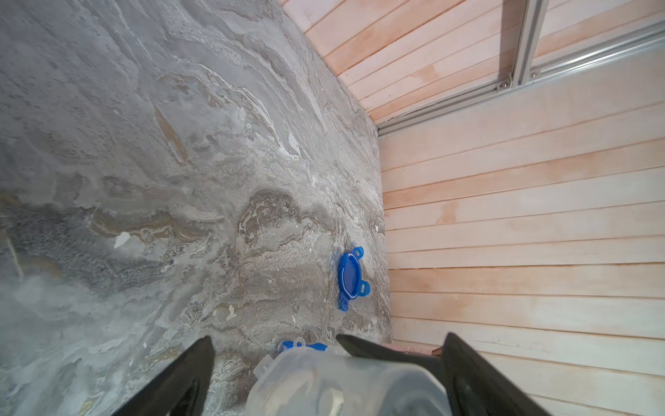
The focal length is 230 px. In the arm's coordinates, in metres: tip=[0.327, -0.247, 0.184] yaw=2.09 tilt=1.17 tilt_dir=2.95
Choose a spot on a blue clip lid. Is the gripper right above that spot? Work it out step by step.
Blue clip lid: at (354, 288)
Where the gripper would land: (145, 320)
Gap right in the picture ≈ 0.356 m
Gap up in the picture ≈ 0.025 m
Picture right, in the arm's axes = (cos(yaw), sin(yaw)) = (cos(2.09), sin(2.09)) = (-0.496, 0.868)
Picture up, in the arm's axes = (-sin(yaw), cos(yaw)) = (-0.868, -0.496)
Move = gap right · picture right + gap up · picture up = 0.356 · (-0.496, 0.868) + 0.025 · (-0.868, -0.496) = (-0.198, 0.297) m
New position = tip + move = (0.327, -0.247) + (-0.198, 0.297) = (0.129, 0.050) m
Length of the move = √((-0.198)² + 0.297²) = 0.357 m
Lined up (within 0.02 m)? 0.357 ≥ 0.02, so no
